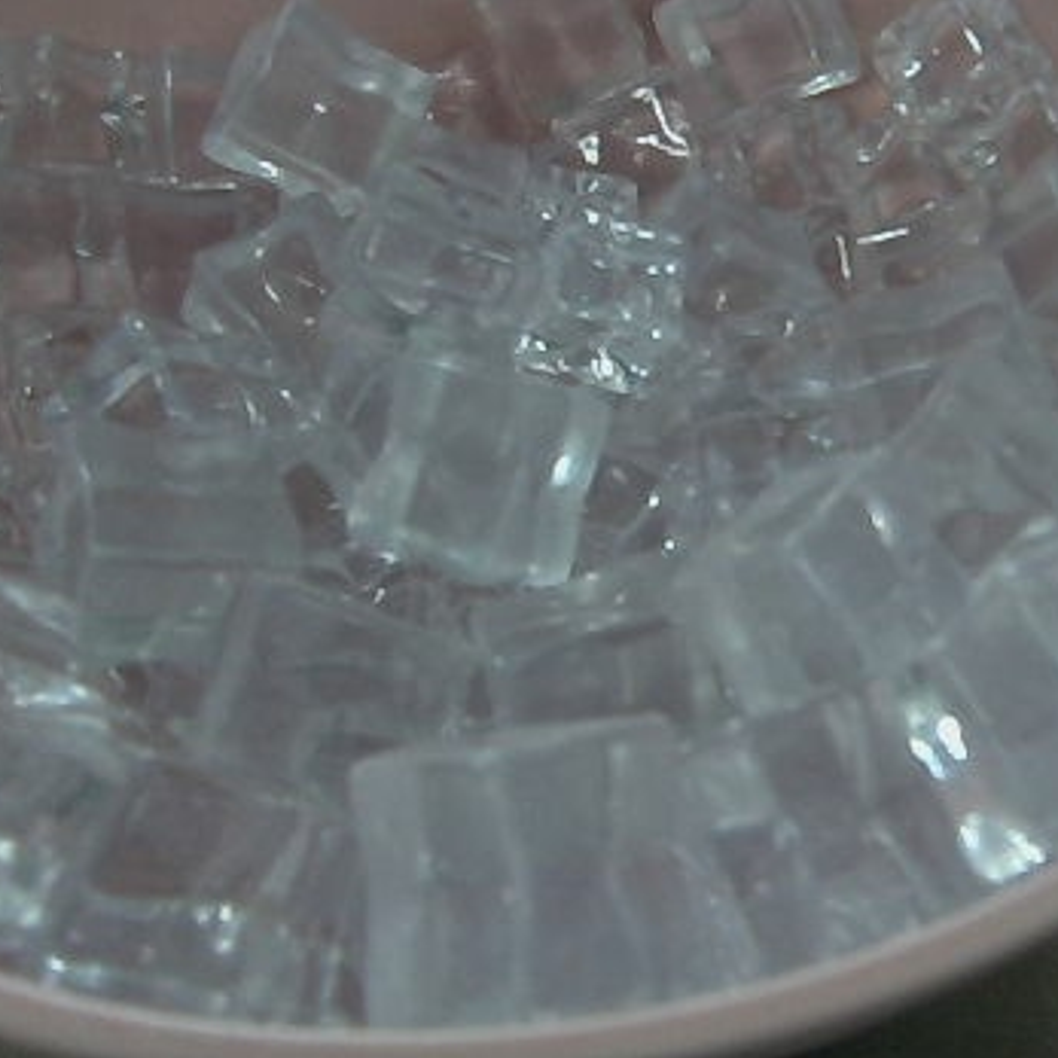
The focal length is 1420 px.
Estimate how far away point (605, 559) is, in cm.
18.6
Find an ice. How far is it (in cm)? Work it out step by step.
Pixel: (315, 105)
Edges: (232, 58), (379, 155)
Size in pixels = √((379 − 232)² + (155 − 58)²) = 176 px
True size ≈ 2.4 cm
Depth = focal length × true size / size in pixels = 1420 × 2.4 / 176 = 19.4 cm
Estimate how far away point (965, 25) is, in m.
0.214
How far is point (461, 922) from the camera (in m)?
0.124
